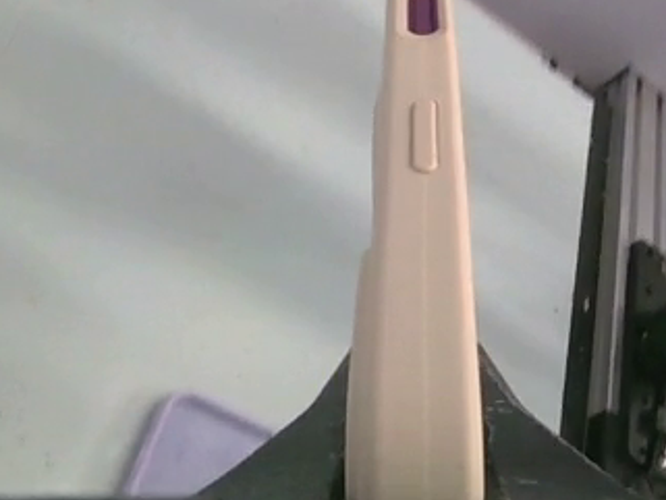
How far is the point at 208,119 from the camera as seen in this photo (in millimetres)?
489

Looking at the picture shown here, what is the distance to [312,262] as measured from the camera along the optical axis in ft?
1.581

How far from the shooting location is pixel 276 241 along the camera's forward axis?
0.476 metres

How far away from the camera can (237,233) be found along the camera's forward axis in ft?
1.524

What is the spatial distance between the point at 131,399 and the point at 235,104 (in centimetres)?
19.6

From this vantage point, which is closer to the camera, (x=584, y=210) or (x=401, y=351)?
(x=401, y=351)

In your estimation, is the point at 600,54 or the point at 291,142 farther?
the point at 600,54

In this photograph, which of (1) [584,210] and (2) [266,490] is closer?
(2) [266,490]

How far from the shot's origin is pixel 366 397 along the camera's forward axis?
86 mm

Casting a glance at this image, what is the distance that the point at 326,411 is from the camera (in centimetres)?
10.6

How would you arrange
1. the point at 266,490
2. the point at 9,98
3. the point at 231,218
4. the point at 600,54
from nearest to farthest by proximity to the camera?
the point at 266,490 → the point at 9,98 → the point at 231,218 → the point at 600,54

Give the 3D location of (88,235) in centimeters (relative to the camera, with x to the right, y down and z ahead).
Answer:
(-12.0, -0.7, 41.9)

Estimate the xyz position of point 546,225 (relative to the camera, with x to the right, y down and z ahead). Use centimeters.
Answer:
(16.5, -1.9, 61.2)

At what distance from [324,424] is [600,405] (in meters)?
0.495

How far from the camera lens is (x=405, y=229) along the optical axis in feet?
0.326

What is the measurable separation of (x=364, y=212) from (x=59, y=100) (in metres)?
0.188

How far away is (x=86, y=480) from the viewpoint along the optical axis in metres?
0.369

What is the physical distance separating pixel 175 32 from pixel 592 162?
374 millimetres

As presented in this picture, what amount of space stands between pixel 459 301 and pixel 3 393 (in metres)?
0.322

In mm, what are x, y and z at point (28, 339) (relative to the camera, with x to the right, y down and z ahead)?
(-136, 40, 383)

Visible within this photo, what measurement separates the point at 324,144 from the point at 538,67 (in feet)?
0.896

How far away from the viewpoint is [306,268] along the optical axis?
478 millimetres

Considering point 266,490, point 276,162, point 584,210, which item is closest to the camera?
point 266,490
